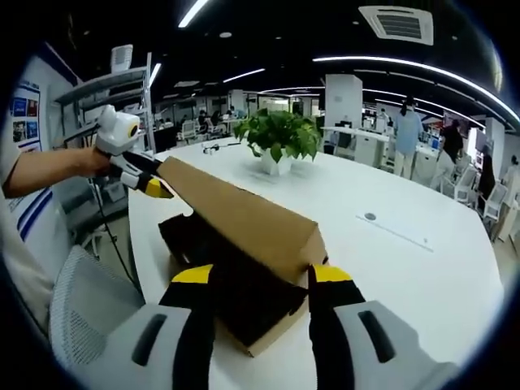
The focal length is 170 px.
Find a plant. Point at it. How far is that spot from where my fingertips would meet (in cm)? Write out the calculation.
Where the fingertips would meet: pixel (275, 262), depth ~ 12.8 cm
Plant: pixel (279, 130), depth ~ 63.5 cm
Ahead = object depth - fingertip depth = 63.5 - 12.8 = 50.7 cm
Right of the fingertips ~ 5.9 cm
Down from the fingertips ~ -29.5 cm
Total distance = sqrt(ahead**2 + right**2 + down**2) = sqrt(50.7**2 + 5.9**2 + (-29.5)**2) = 59.0 cm
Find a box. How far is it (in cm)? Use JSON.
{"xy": [261, 245], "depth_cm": 11.7}
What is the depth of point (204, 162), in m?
0.998
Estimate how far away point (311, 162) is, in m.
0.930
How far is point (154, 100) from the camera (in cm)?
498.6
